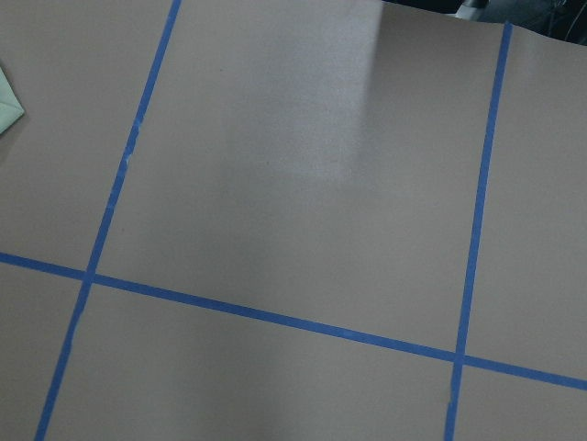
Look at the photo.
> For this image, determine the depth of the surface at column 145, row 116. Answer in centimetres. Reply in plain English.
From the viewpoint of this photo, the surface at column 145, row 116 is 48.5 centimetres away.
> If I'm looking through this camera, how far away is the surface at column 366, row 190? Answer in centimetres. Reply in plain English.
The camera is separated from the surface at column 366, row 190 by 47.8 centimetres.
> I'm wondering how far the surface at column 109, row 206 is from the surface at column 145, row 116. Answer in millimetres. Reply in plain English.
Straight-line distance, the surface at column 145, row 116 to the surface at column 109, row 206: 110 millimetres.
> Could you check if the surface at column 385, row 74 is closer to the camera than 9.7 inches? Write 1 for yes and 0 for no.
0
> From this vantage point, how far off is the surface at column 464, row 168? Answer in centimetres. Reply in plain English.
From the lens, the surface at column 464, row 168 is about 48.6 centimetres away.
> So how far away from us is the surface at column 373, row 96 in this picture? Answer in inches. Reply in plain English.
Looking through the camera, the surface at column 373, row 96 is about 19.6 inches away.
